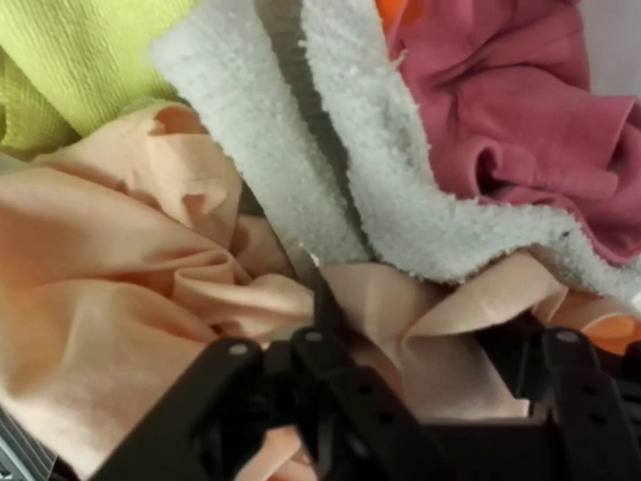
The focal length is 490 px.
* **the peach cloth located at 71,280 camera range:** 17.1 cm
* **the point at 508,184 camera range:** 14.4 cm
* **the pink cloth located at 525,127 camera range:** 15.2 cm
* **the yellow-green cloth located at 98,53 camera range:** 17.0 cm
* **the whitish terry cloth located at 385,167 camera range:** 12.7 cm
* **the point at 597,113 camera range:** 14.5 cm
